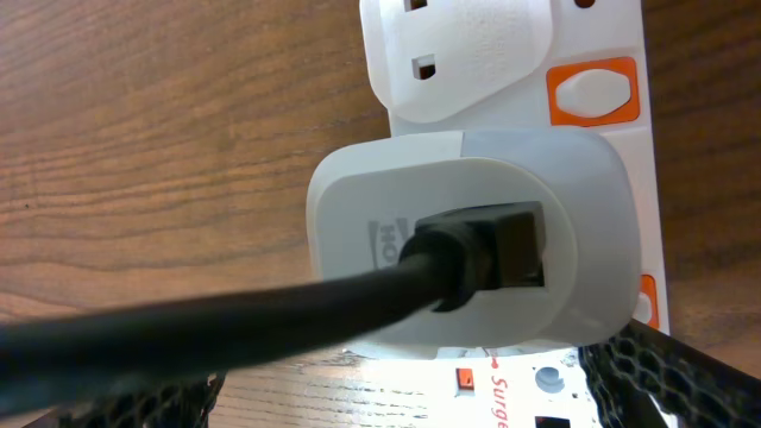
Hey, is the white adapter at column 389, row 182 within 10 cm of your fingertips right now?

Yep.

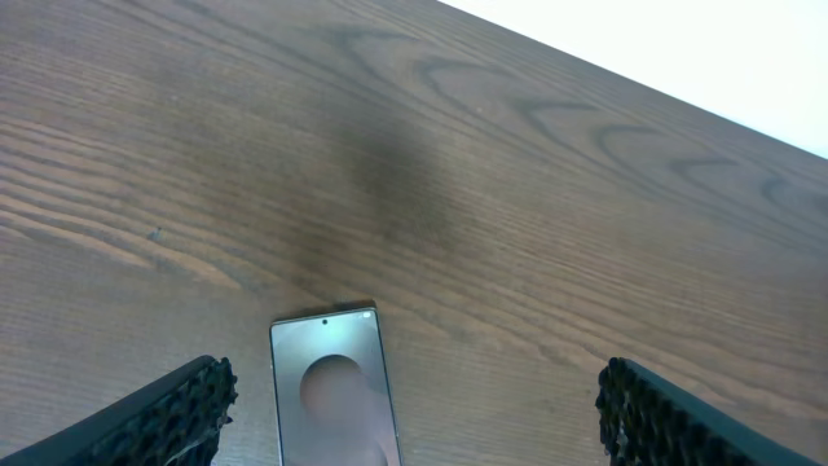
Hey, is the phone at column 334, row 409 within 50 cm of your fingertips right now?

Yep.

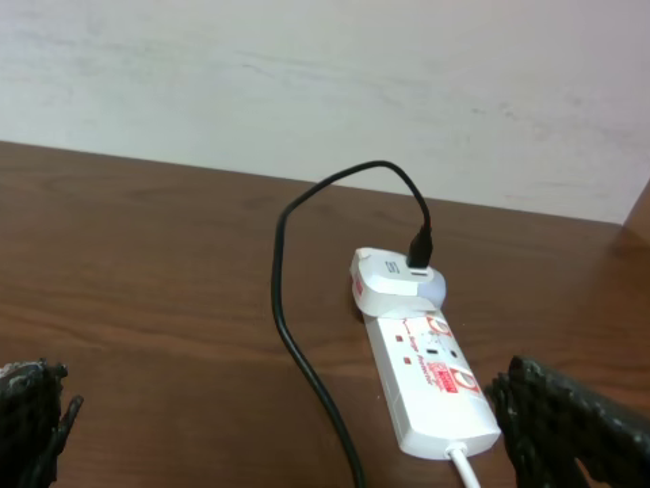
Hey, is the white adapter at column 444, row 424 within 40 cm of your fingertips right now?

Yep.

